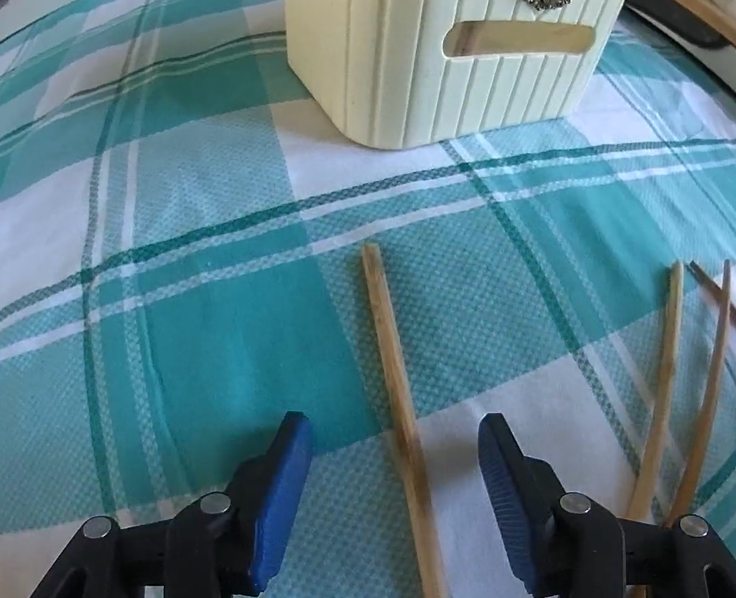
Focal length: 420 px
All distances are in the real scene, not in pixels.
1. What distance separates pixel (106, 433) from pixel (422, 394)?
108 millimetres.
2. Which is nearer to the camera, would you say: pixel (333, 540) or pixel (422, 394)?
Pixel (333, 540).
3. What distance is there between pixel (312, 473) and pixel (369, 225)?
94 millimetres.
4. From the camera, how far is pixel (106, 433)?
116 millimetres.
5. From where this photo was taken, how far away is pixel (590, 90)?
237 millimetres.
6. Tell me the distance from the viewpoint to pixel (685, 194).
194 millimetres.
